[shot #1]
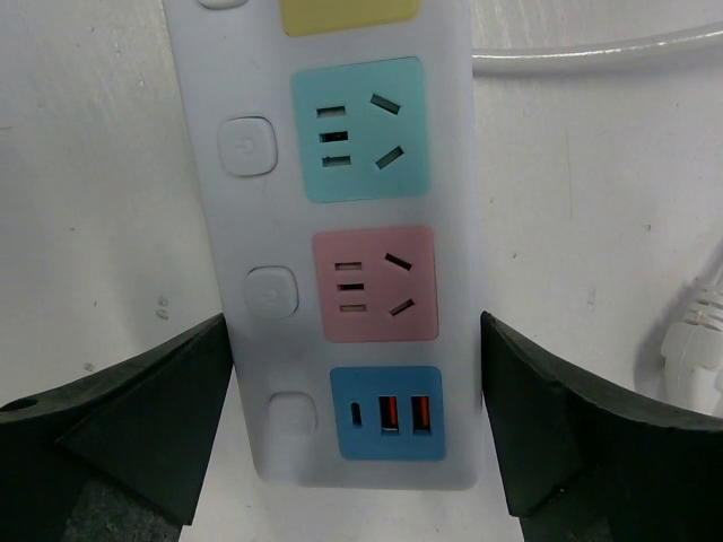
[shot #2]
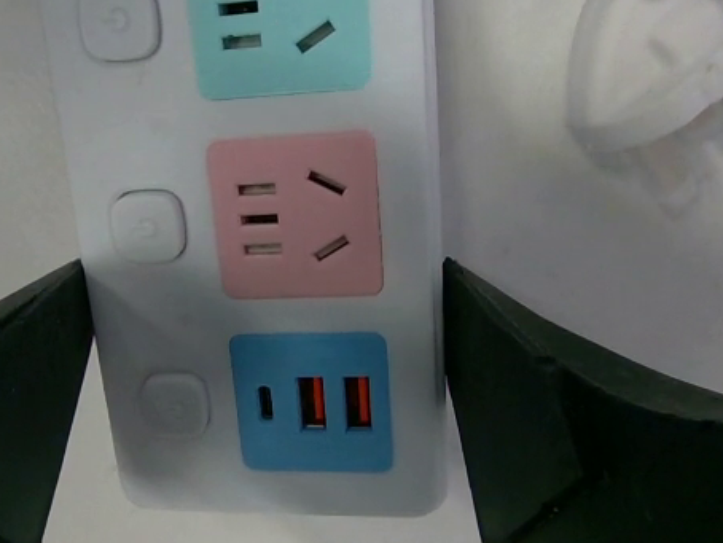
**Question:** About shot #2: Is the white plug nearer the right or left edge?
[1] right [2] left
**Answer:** 1

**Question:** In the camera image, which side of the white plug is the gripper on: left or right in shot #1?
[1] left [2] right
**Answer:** 1

